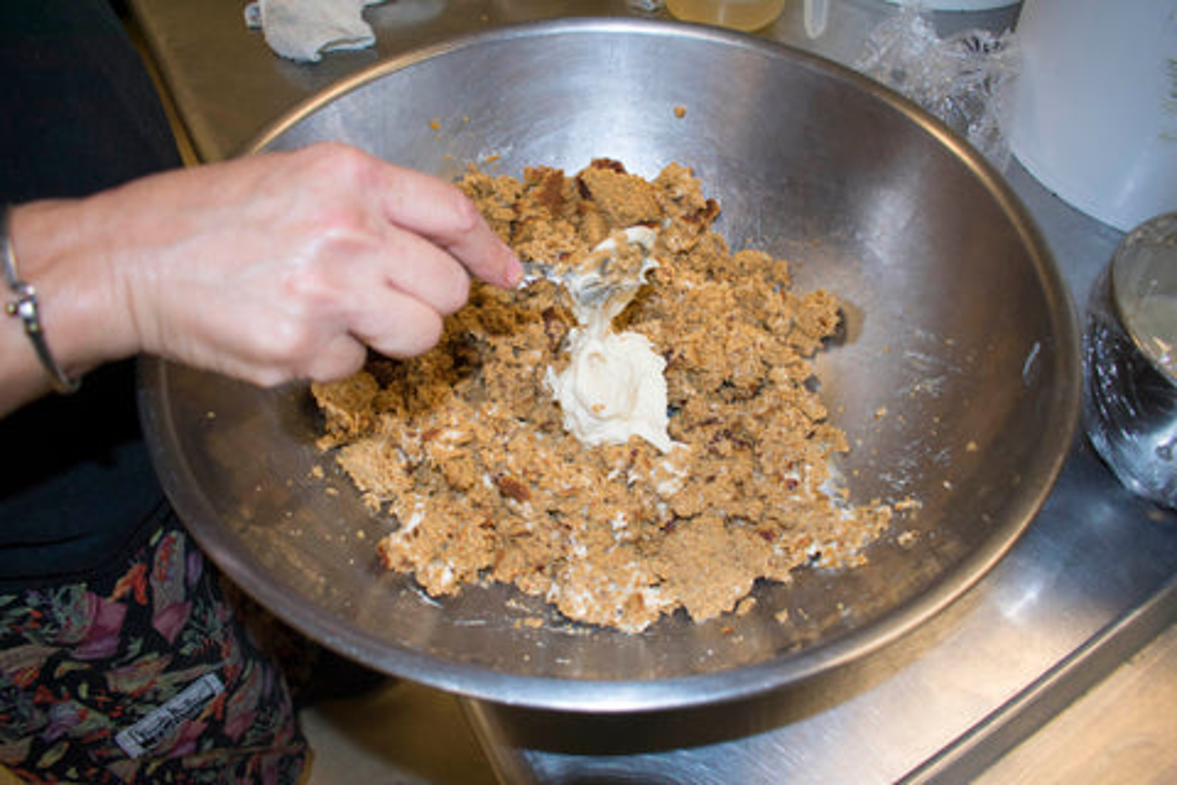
> If you measured straight from the surface at 501,322 to the bowl rim at 648,688 with a ruler, what would you get?
(A) 40.6 inches (B) 5.5 inches (C) 20.9 inches (D) 10.8 inches
D
> I need to know if the bowl rim is closer than 8 inches to the camera.
(A) Yes (B) No
B
> Distance of the surface at 501,322 from the lens?
(A) 74.4 inches (B) 36.8 inches (C) 52.3 inches (D) 25.9 inches
D
> 30 inches — is the brown crumbly cake mixture closer than that to the camera?
(A) Yes (B) No
A
> i need the depth for the surface at 690,462
(A) 24.2 inches (B) 52.8 inches (C) 11.1 inches
A
> How far away from the viewer does the surface at 114,401 sit?
(A) 49.1 inches (B) 98.6 inches (C) 24.5 inches
C
